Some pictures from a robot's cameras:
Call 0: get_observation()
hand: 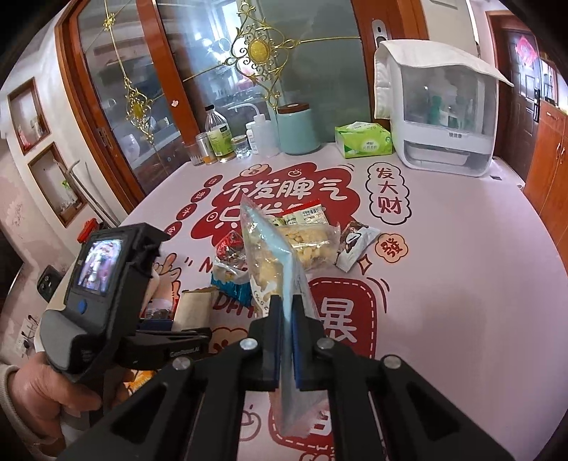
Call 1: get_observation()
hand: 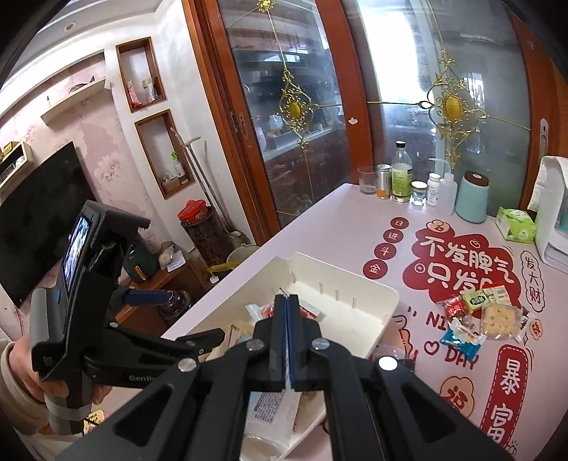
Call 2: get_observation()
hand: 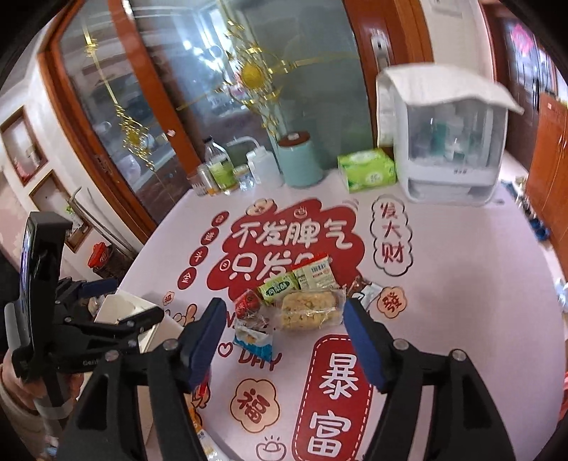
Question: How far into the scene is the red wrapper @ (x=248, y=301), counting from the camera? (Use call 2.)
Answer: 35.2 centimeters

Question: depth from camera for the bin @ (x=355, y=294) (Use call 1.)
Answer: 36.3 centimeters

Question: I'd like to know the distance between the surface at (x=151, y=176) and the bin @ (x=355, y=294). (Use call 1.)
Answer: 149.4 centimeters

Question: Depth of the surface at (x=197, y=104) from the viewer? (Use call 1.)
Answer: 109.2 centimeters

